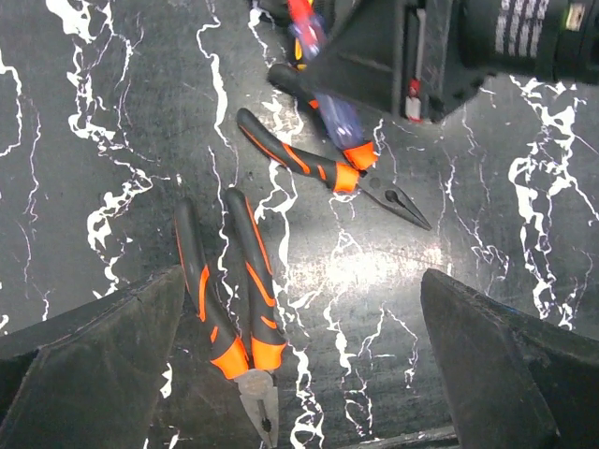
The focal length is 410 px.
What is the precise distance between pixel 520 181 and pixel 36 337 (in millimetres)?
330

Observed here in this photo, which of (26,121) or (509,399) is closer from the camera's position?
(509,399)

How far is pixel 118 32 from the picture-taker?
275 millimetres

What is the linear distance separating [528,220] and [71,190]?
345 mm

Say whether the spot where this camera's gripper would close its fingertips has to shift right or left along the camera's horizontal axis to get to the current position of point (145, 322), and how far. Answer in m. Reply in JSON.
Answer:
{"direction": "left", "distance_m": 0.044}

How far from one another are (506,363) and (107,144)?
0.28m

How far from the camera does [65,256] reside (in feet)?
0.95

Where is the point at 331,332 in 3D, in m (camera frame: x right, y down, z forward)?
(0.025, 0.084, 0.314)

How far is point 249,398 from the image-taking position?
0.30 meters

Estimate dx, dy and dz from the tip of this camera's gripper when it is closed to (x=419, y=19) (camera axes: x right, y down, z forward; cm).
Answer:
(5.1, -10.6, 2.1)

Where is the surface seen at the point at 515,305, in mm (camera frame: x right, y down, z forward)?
(177, 66, 326)

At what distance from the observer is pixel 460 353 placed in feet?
0.36

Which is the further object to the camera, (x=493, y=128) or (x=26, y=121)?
(x=493, y=128)

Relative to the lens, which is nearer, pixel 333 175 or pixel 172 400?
pixel 333 175

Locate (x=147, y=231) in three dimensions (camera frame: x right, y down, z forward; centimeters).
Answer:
(-10.9, 0.5, 29.2)

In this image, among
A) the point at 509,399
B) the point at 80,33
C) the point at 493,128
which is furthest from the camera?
the point at 493,128

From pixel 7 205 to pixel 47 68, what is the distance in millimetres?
97

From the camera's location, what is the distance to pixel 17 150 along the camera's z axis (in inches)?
10.93

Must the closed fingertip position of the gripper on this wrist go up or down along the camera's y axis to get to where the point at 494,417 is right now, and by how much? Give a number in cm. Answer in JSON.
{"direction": "down", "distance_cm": 2.5}

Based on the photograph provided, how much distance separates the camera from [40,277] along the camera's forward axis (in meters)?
0.29

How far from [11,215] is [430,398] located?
0.35 meters

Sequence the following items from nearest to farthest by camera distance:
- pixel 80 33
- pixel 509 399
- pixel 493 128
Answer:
pixel 509 399 → pixel 80 33 → pixel 493 128

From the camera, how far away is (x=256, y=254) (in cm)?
28.1

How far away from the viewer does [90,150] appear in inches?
11.10

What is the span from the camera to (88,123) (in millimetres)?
280

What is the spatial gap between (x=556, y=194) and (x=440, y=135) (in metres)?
0.11

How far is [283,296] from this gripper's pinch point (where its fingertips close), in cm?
16.2
